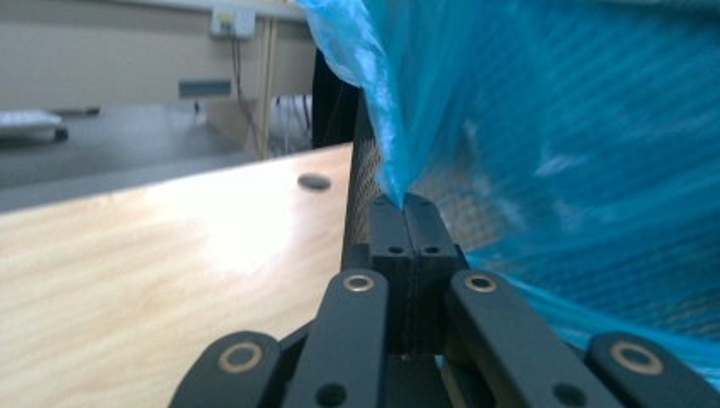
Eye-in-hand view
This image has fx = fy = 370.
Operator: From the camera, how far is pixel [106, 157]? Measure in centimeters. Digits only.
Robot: 154.0
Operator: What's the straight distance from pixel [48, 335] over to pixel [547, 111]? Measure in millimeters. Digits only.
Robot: 345
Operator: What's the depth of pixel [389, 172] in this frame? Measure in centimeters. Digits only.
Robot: 11.6
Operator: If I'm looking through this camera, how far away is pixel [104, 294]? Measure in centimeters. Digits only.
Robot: 30.1
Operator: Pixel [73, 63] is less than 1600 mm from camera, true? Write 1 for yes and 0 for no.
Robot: 1
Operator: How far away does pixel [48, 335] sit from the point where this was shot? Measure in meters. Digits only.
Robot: 0.262
